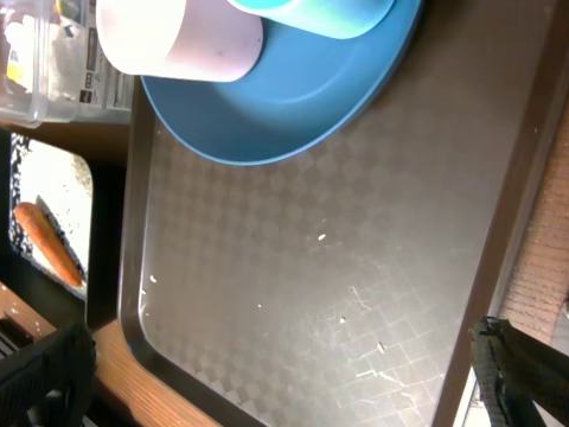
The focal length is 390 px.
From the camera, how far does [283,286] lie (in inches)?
10.93

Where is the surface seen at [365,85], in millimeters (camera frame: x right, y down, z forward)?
(44, -69, 209)

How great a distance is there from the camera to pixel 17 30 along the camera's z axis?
38.3 cm

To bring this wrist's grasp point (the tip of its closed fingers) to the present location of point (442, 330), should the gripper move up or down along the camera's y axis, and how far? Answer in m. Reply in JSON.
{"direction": "down", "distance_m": 0.032}

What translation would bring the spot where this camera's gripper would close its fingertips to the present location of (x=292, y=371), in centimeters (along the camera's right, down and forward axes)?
(0.8, 8.1, 18.6)

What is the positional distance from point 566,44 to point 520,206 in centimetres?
7.7

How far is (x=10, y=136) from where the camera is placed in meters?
0.48

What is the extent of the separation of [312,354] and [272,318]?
3.9cm

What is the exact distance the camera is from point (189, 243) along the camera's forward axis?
326 mm

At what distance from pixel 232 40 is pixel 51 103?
0.14 meters

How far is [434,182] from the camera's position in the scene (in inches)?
8.49

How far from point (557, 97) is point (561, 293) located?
0.09 metres

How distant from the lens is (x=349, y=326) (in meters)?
0.25

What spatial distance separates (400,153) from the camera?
0.23m

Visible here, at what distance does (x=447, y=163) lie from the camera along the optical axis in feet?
0.69

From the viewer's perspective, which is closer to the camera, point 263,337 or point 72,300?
point 263,337

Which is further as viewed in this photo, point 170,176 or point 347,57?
point 170,176

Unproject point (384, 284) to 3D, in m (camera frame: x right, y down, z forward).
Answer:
(0.061, 0.043, 0.237)

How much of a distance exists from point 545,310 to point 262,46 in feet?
0.75

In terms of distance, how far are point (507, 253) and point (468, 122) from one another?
2.77 inches

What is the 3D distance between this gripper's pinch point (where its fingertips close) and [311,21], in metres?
0.15

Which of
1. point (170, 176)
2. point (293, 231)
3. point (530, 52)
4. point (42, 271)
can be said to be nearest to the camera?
point (530, 52)

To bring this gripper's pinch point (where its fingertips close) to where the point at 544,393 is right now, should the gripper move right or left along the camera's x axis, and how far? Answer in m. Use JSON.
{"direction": "right", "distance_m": 0.051}

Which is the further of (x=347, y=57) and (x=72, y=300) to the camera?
(x=72, y=300)

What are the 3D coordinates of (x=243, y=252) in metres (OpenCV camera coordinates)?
(-0.031, 0.029, 0.295)

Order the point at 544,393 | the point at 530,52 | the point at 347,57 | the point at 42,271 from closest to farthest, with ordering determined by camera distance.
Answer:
the point at 544,393, the point at 530,52, the point at 347,57, the point at 42,271

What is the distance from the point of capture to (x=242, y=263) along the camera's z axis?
296 millimetres
